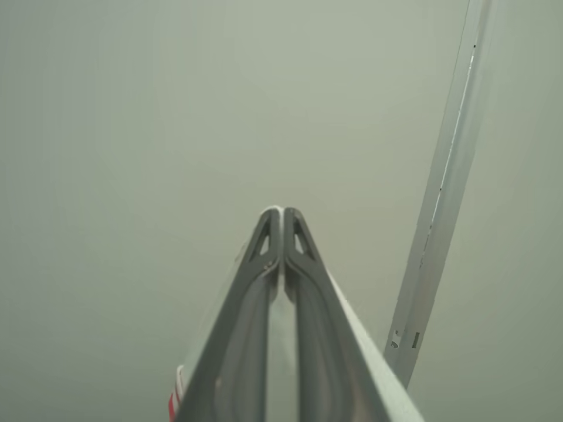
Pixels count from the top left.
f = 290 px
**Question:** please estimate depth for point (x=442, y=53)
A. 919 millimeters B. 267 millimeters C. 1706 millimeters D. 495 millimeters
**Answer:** D.

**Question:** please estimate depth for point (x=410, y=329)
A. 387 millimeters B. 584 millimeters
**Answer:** B.

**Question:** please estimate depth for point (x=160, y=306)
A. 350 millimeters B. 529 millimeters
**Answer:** B.

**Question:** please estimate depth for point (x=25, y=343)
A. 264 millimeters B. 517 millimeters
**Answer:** B.

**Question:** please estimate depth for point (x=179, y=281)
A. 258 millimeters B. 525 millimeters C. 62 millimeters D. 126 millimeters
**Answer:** B.

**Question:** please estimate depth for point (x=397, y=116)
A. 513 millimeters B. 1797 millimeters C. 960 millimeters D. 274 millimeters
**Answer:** A.

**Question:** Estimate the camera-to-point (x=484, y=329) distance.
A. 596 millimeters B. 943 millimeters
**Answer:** A.

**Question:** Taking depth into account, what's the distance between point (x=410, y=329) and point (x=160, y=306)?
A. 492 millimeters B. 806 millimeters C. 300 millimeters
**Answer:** A.

